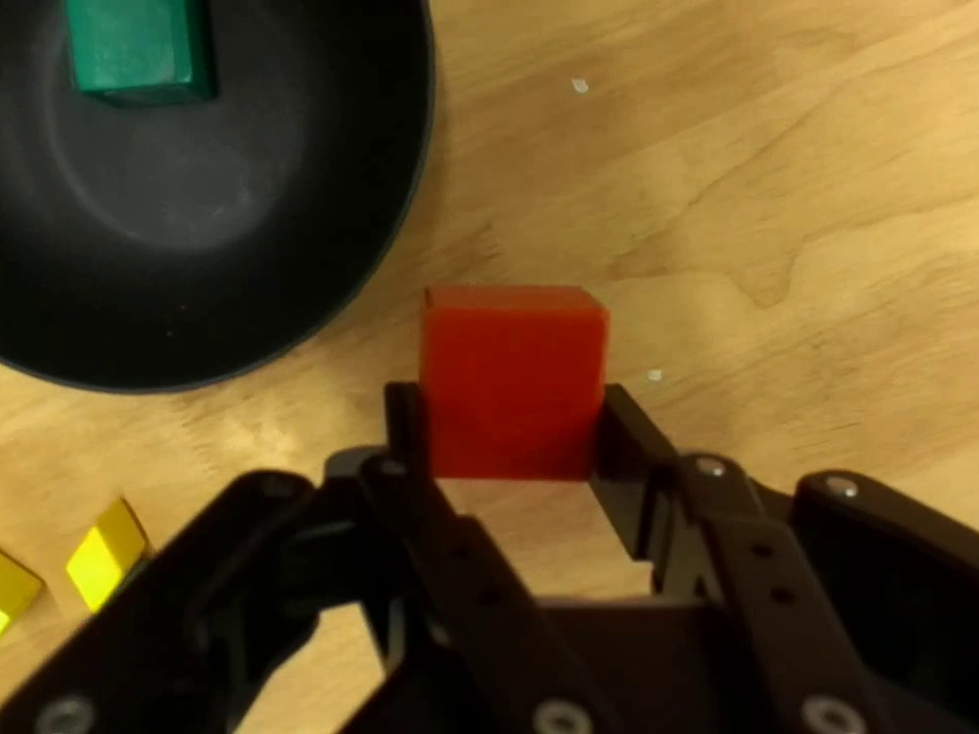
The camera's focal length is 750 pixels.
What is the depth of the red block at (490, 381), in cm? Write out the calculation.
Actual size ≈ 3.7 cm
Edges: (419, 380), (604, 384)
Apparent size = √((604 − 419)² + (384 − 380)²) = 185 px
Distance from the camera = focal length × actual size / apparent size = 750 × 3.7 / 185 = 15.0 cm
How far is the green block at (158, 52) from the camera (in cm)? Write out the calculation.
Actual size ≈ 4.2 cm
Edges: (71, 52), (211, 52)
Apparent size = 211 − 71 = 140 px
Distance from the camera = focal length × actual size / apparent size = 750 × 4.2 / 140 = 22.5 cm
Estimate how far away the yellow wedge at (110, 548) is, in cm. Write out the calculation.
Actual size ≈ 3.2 cm
Edges: (75, 588), (137, 520)
Apparent size = √((137 − 75)² + (588 − 520)²) = 92 px
Distance from the camera = focal length × actual size / apparent size = 750 × 3.2 / 92 = 26.1 cm
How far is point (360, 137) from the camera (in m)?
0.24
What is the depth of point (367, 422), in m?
0.28
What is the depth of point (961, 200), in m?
0.27
